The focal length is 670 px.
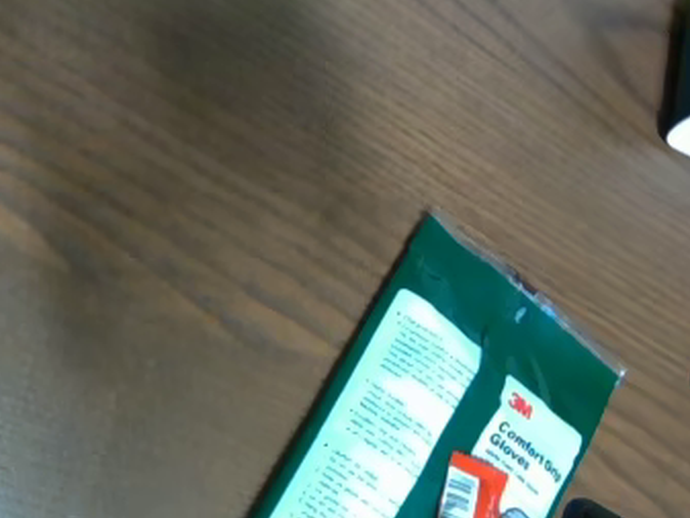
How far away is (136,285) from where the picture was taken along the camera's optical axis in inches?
10.51

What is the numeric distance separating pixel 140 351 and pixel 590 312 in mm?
243

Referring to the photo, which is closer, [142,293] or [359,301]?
[142,293]

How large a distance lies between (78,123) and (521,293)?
22.4 cm

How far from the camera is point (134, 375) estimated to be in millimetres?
261

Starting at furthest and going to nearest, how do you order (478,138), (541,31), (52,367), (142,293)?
(541,31) → (478,138) → (142,293) → (52,367)

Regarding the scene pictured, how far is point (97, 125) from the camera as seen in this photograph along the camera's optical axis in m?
0.270

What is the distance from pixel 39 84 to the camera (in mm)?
262

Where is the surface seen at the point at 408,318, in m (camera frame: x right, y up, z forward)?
(0.028, -0.028, 0.310)

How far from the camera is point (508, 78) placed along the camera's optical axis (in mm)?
375

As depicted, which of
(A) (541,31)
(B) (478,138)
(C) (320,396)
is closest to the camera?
(C) (320,396)

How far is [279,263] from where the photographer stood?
0.978ft

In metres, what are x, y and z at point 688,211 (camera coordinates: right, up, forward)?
(0.202, 0.027, 0.423)

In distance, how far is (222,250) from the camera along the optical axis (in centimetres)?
28.7

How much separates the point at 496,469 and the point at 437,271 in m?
0.096

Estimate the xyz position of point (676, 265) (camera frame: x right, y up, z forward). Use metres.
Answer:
(0.191, -0.004, 0.412)

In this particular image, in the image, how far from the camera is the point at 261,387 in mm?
285

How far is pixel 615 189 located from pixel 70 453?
32.1cm

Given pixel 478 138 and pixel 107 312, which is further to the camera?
pixel 478 138

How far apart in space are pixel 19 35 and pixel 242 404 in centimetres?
17.8

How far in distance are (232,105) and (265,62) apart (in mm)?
28

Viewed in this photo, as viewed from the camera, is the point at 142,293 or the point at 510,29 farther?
the point at 510,29

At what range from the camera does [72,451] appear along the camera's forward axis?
0.806 feet
